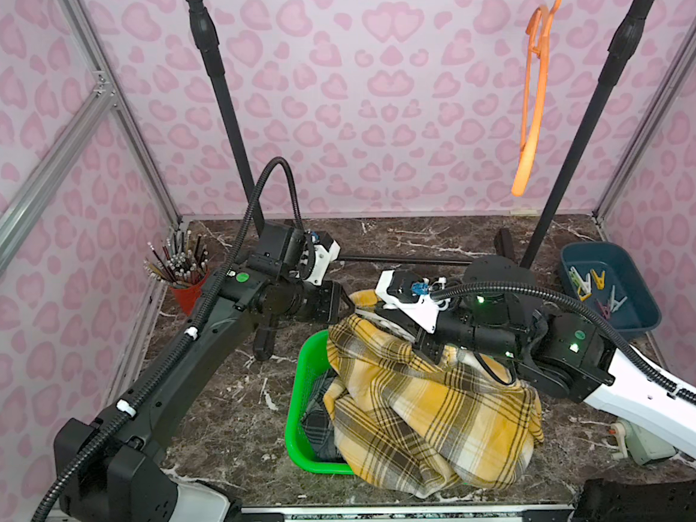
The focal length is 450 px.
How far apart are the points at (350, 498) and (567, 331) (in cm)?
53.1
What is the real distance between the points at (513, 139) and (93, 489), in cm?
104.8
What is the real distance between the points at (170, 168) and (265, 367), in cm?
58.0
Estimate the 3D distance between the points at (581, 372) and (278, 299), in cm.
36.5
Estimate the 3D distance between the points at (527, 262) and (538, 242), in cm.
6.8
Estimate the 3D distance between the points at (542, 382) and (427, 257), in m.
0.699
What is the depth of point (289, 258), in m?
0.626
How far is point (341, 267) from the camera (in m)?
1.135
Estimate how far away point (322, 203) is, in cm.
125.6
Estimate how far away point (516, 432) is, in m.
0.628
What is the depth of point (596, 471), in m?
0.820
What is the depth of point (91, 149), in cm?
94.4
